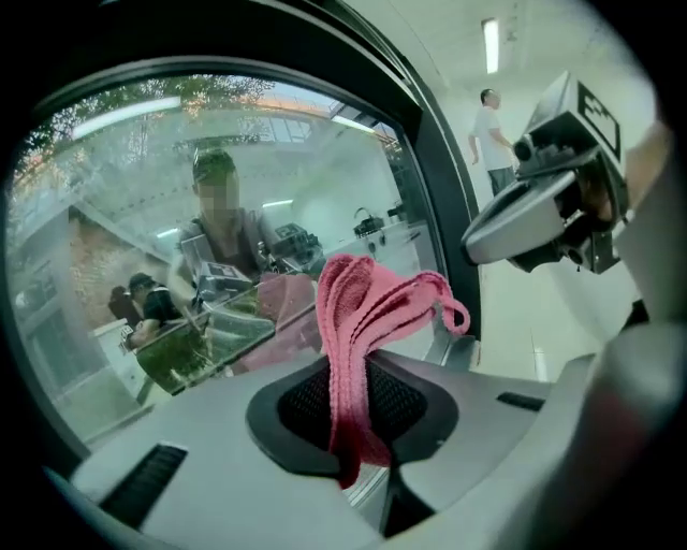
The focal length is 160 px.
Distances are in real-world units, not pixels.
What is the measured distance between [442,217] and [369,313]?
0.458m

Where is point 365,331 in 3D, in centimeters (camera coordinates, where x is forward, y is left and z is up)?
(9.3, -1.2, -3.6)

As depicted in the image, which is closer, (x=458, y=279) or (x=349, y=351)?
(x=349, y=351)

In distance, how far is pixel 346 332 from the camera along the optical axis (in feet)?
0.296

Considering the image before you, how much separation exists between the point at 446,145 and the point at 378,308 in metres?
0.492

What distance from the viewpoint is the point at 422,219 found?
455 mm

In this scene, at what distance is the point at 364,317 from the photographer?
9.5cm

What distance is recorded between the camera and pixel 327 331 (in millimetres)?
91

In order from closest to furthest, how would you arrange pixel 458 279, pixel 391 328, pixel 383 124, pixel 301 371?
pixel 301 371
pixel 391 328
pixel 383 124
pixel 458 279

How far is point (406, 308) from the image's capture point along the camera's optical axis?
3.93 inches

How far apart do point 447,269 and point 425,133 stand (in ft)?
1.344

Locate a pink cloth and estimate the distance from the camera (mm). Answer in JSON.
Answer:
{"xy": [370, 310], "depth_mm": 97}

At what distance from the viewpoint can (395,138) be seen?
0.384 meters

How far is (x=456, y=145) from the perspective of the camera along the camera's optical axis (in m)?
0.315

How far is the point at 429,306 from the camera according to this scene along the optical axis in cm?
10.0

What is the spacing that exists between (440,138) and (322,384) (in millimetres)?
557

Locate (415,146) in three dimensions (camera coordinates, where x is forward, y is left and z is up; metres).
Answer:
(0.377, -0.205, 0.362)

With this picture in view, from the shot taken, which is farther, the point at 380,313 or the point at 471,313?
the point at 471,313
